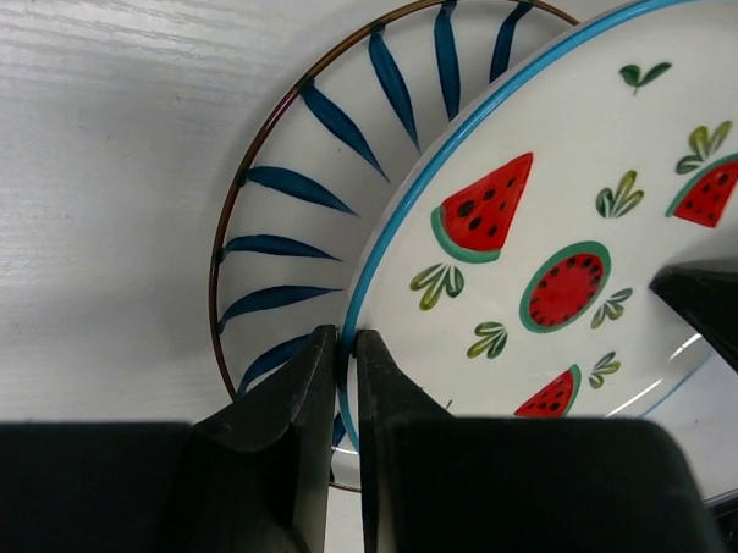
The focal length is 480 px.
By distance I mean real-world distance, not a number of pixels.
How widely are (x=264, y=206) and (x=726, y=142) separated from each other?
0.544 feet

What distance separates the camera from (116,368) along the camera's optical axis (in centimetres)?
15.6

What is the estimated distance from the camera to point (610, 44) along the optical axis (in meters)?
0.13

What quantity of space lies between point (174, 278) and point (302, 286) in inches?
1.75

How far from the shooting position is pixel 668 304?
0.20 metres

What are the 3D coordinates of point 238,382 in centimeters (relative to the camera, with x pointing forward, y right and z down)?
(17.7, -4.8, 4.0)

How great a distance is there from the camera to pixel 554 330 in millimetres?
194

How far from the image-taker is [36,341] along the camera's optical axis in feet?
0.47

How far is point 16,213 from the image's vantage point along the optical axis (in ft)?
0.43

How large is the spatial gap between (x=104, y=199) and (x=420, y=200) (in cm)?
9.2

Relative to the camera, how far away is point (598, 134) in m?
0.15

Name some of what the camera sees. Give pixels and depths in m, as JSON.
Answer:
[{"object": "striped plate", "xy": [286, 191], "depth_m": 0.161}]

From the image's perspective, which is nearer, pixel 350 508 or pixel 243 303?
pixel 243 303

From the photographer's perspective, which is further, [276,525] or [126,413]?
[126,413]

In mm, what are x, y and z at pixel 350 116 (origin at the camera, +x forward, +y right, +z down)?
(162, -6, -54)

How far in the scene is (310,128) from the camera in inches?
6.22

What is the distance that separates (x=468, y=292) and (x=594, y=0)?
0.13 metres

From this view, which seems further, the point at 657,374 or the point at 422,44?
the point at 657,374
